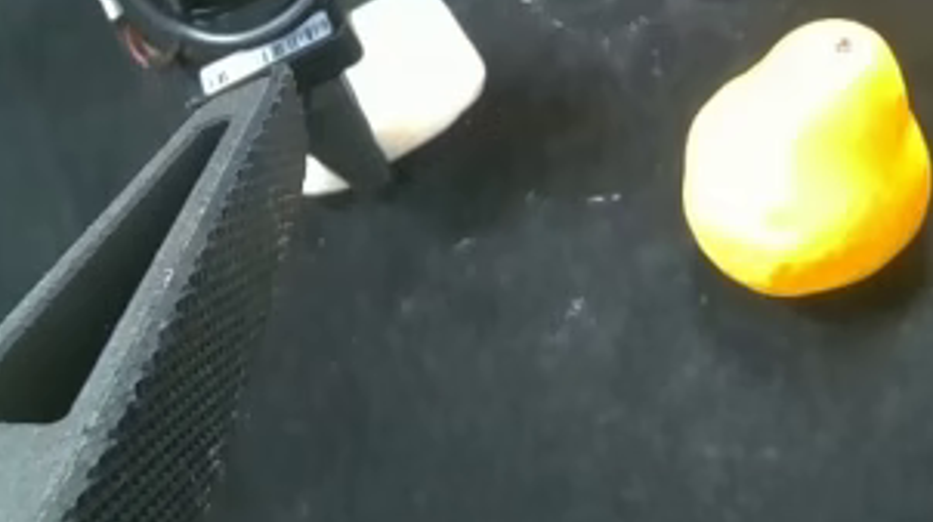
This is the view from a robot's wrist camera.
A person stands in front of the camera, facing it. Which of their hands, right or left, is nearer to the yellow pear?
left

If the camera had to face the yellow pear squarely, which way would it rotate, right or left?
right

